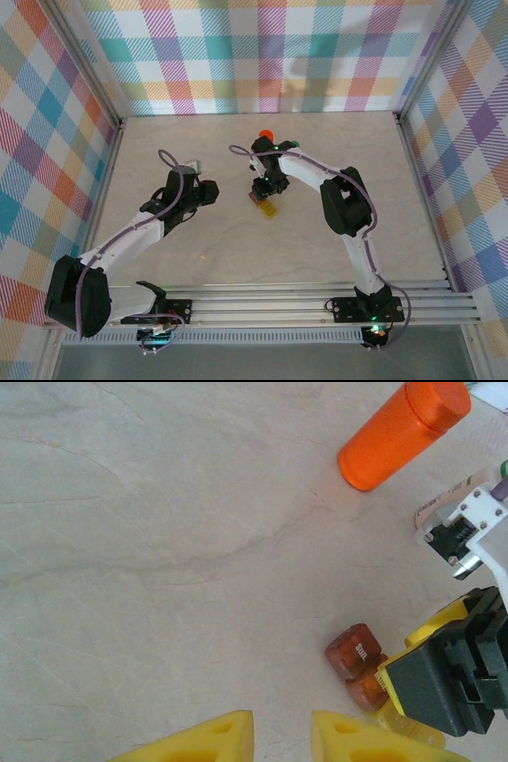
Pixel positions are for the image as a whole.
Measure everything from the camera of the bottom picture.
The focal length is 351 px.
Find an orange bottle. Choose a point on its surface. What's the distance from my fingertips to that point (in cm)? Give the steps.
Where the fingertips would meet: at (283, 729), depth: about 9.3 cm
Orange bottle: at (401, 431), depth: about 27.8 cm
Forward = object depth - fingertip depth = 27.8 - 9.3 = 18.5 cm
Right of the fingertips: about 9.6 cm
Down from the fingertips: about -16.8 cm
Total distance = sqrt(forward^2 + right^2 + down^2) = sqrt(18.5^2 + 9.6^2 + (-16.8)^2) = 26.8 cm
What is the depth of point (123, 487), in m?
0.235
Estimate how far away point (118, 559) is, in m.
0.220
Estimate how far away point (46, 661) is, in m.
0.187
